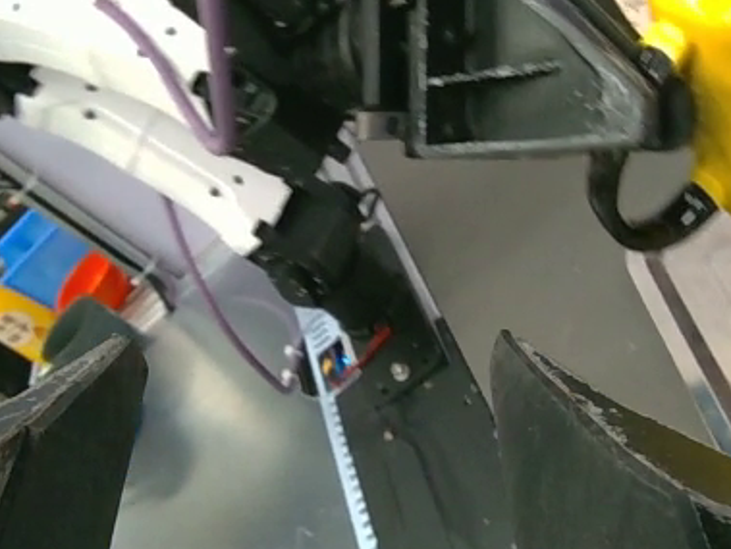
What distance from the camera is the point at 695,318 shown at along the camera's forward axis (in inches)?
18.39

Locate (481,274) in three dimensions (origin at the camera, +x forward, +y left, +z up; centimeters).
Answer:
(60.9, -9.2, 0.0)

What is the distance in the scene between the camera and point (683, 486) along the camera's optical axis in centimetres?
8.1

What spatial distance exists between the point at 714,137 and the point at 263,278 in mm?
659

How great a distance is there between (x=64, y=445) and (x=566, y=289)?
1.571 ft

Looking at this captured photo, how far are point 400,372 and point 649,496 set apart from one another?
0.516 m

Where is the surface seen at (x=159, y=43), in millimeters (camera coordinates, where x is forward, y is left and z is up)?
(389, 109, 122)

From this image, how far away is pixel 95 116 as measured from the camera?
1.655ft

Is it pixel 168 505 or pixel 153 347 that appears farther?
pixel 153 347

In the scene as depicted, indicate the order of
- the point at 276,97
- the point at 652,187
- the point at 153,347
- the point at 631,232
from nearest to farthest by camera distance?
the point at 631,232, the point at 276,97, the point at 652,187, the point at 153,347

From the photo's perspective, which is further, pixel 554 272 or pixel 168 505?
pixel 168 505

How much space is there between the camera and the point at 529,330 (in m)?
0.547

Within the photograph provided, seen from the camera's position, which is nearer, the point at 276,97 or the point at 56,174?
the point at 276,97

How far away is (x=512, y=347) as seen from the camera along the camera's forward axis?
138mm

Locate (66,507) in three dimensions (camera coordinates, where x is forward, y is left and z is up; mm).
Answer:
(104, 42, -32)

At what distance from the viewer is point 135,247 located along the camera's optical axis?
0.913 metres

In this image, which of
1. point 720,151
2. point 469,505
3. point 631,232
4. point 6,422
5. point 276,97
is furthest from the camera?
point 469,505

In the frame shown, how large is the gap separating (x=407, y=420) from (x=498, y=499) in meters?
0.105

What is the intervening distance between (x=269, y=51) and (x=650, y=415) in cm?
30.6

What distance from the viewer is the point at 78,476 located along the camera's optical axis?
109mm

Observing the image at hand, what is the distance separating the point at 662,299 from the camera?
1.575ft

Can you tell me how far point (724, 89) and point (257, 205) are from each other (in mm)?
392

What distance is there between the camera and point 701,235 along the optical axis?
19.50 inches
